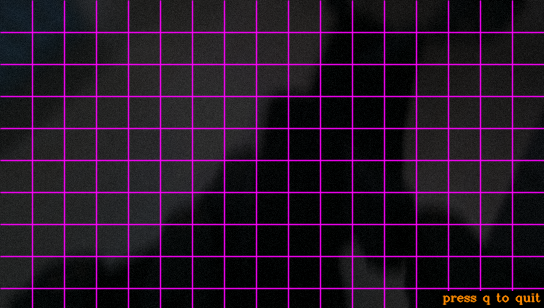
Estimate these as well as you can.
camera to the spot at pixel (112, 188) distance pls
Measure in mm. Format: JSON {"answer_mm": 160}
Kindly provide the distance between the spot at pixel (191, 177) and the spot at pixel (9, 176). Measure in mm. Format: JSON {"answer_mm": 97}
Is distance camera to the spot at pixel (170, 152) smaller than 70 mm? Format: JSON {"answer": false}
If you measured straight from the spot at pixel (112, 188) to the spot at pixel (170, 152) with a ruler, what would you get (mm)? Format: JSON {"answer_mm": 38}
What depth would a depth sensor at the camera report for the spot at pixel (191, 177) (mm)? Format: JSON {"answer_mm": 169}
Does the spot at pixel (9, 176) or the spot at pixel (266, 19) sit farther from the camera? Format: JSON {"answer": "spot at pixel (266, 19)"}
